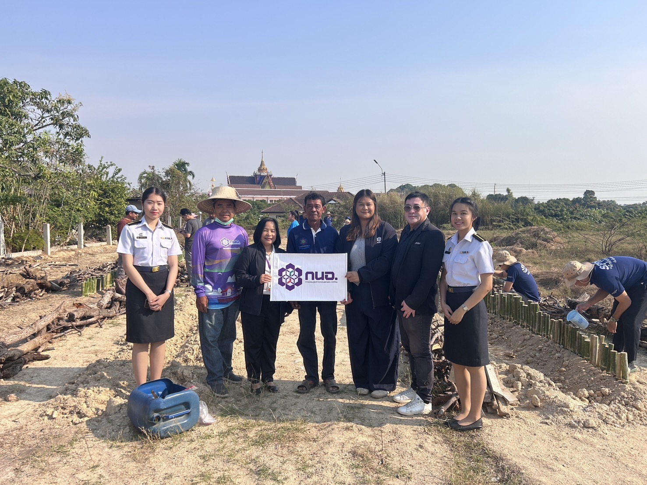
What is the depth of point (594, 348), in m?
4.770
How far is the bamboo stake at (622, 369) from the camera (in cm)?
438.7
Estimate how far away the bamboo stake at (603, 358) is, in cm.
464.1
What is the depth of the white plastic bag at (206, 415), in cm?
361.9
